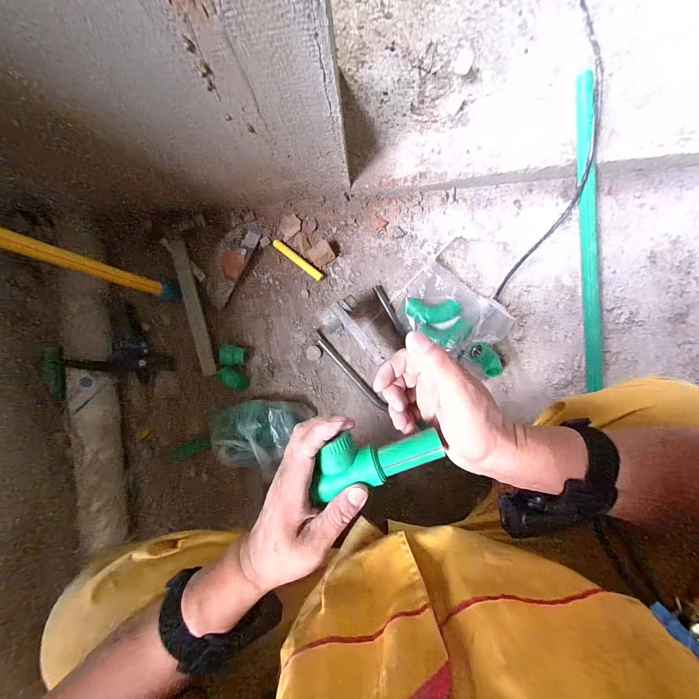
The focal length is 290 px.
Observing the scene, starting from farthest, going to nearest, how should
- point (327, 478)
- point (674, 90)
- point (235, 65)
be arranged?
point (674, 90)
point (235, 65)
point (327, 478)

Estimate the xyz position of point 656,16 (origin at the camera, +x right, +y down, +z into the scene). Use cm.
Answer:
(54.5, -59.1, 52.1)

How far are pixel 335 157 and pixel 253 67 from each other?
17.4 centimetres

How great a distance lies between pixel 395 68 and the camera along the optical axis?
544 mm

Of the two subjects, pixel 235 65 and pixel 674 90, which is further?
pixel 674 90

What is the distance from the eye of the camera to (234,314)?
617 millimetres

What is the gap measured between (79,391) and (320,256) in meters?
0.528

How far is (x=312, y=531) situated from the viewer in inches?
9.26

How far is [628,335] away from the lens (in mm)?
566

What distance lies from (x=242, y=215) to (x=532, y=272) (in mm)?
594

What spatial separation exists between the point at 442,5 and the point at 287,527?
0.855m

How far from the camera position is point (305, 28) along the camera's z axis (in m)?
0.287

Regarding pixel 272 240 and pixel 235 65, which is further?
pixel 272 240

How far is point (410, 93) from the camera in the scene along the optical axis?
544 millimetres

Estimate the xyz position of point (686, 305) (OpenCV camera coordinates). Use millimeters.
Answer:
(637, -83, 556)

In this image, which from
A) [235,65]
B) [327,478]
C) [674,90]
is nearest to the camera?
[327,478]

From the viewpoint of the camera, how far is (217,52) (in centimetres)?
30.4

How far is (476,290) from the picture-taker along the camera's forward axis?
1.944 feet

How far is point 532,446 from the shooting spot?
21.4 centimetres

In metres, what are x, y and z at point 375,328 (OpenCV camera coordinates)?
(0.053, -0.044, 0.606)

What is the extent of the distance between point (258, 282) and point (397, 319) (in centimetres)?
30.3

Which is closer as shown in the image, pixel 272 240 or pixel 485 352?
pixel 485 352

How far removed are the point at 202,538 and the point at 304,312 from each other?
410 mm
